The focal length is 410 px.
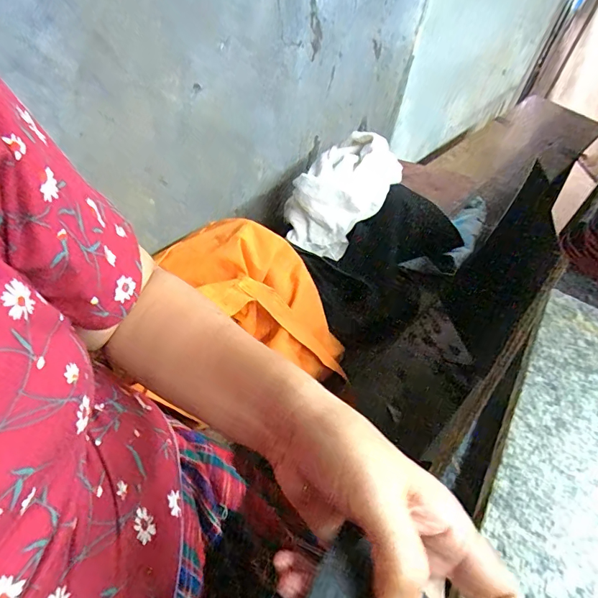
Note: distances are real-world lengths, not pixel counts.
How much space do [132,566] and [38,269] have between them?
0.19 meters

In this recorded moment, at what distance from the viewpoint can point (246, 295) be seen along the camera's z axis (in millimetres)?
492

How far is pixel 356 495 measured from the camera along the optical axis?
173 millimetres

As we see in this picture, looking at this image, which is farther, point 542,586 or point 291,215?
point 291,215

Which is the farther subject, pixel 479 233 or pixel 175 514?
pixel 479 233

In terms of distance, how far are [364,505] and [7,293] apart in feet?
0.62

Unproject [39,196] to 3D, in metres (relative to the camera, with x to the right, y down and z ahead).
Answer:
(-0.127, -0.050, 0.203)

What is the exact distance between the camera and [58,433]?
21.7 cm

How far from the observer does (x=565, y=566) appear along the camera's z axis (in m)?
0.22

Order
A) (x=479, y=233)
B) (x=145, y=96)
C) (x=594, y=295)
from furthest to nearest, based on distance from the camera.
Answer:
(x=479, y=233) → (x=145, y=96) → (x=594, y=295)

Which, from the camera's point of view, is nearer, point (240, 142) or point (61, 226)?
point (61, 226)

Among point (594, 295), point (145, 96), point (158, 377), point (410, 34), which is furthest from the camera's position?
point (410, 34)

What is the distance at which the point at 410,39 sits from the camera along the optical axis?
937mm

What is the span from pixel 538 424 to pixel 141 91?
1.746ft

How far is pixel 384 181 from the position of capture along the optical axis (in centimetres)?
69.2

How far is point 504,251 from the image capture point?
0.69 meters

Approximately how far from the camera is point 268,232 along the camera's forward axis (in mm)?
556

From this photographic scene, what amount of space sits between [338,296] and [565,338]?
1.103 feet

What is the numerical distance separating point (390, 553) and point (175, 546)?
0.662 feet

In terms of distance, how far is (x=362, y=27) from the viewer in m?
0.77

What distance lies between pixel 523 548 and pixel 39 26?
0.56 metres

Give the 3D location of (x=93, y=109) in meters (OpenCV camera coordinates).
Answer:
(-0.233, -0.215, 0.468)

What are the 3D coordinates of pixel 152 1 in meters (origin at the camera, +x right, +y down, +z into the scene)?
(-0.160, -0.325, 0.451)
